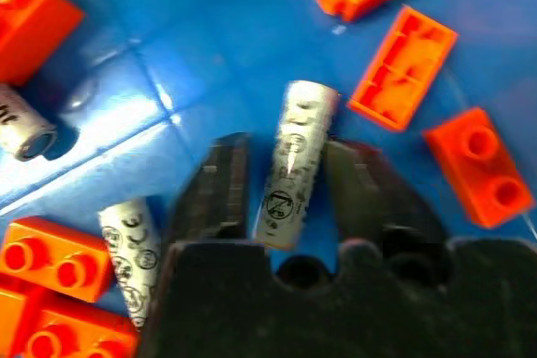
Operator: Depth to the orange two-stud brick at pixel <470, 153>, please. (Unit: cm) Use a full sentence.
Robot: From where the picture was taken, the orange two-stud brick at pixel <470, 153> is about 10.2 cm away.
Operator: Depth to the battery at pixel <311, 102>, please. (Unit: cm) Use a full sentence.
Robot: From where the picture was taken, the battery at pixel <311, 102> is about 10.5 cm away.
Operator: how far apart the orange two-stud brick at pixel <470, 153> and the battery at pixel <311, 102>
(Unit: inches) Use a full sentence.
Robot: The estimated distance from the battery at pixel <311, 102> to the orange two-stud brick at pixel <470, 153> is 1.9 in.
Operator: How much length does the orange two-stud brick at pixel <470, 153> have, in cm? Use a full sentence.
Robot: Physically, the orange two-stud brick at pixel <470, 153> is about 3.2 cm in length.
